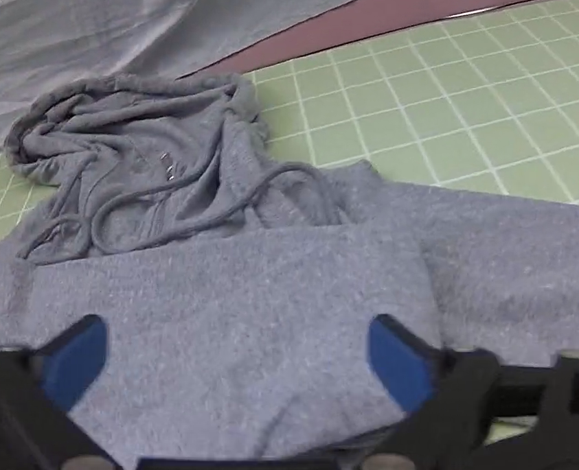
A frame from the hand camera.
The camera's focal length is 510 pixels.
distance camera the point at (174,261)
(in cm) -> The distance from the camera to the point at (174,261) is 29.8 cm.
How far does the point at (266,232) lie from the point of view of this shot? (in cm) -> The range from the camera to the point at (266,232) is 28.8 cm.
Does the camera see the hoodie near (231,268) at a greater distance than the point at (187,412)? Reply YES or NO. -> YES
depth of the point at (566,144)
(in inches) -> From where the picture was taken, the point at (566,144) is about 12.3 in away.
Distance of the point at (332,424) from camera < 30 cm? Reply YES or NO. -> YES
